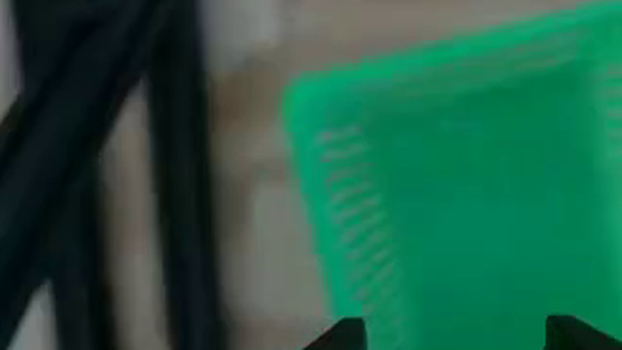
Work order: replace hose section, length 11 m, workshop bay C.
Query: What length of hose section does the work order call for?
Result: The work order calls for a hose section 11 m long.
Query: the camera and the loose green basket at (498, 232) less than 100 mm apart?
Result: no
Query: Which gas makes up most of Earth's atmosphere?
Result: Nitrogen
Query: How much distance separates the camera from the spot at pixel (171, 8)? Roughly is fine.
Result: 248 mm
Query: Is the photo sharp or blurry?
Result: Blurry
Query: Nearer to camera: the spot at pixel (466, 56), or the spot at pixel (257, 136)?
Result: the spot at pixel (466, 56)
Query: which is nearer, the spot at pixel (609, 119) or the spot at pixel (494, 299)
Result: the spot at pixel (609, 119)
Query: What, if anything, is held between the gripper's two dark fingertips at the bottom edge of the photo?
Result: Nothing that can be seen
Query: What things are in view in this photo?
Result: A green basket or tray with slotted sides, some long black bars, a brownish-grey surface and two dark gripper tips.
